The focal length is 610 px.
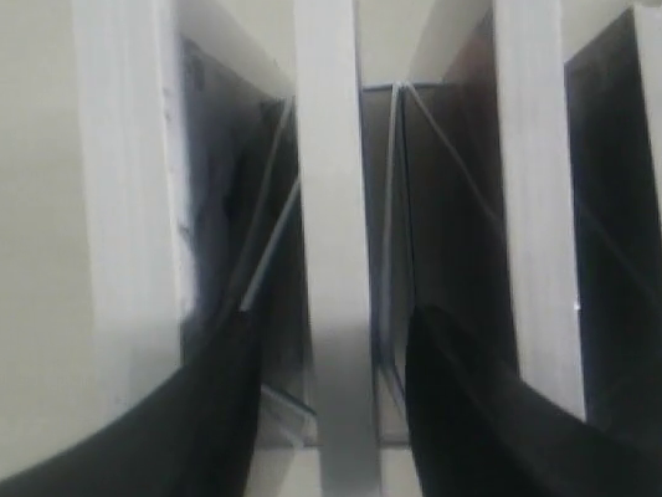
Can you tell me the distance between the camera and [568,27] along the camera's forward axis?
12.07 inches

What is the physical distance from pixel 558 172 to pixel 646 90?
2.0 cm

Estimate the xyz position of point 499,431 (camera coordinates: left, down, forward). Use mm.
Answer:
(-20, 22, 74)

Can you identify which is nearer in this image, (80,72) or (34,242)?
(80,72)

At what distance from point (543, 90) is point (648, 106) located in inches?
0.69

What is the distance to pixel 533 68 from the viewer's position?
0.347 feet

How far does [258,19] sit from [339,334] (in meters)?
0.264

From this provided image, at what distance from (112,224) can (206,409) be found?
55 millimetres

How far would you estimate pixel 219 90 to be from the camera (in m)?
0.151

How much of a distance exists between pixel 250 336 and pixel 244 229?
0.216 feet

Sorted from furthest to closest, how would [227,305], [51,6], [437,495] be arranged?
1. [51,6]
2. [227,305]
3. [437,495]

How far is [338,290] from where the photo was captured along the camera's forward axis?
0.114 metres

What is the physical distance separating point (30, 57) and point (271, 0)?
14.7 centimetres

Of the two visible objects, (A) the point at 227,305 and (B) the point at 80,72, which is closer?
(B) the point at 80,72

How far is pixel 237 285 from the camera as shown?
0.509 feet

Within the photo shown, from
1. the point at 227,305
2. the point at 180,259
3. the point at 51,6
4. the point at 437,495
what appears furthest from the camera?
the point at 51,6

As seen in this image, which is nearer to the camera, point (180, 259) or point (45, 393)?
point (180, 259)

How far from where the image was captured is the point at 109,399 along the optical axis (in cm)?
12.2

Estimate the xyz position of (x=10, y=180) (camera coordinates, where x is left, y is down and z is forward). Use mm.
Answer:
(189, -40, 362)

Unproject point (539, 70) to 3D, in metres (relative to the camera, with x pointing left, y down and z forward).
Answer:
(-0.036, -0.031, 0.106)

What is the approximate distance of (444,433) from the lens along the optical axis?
0.096 meters

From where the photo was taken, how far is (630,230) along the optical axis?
12.0cm

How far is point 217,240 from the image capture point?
144 millimetres
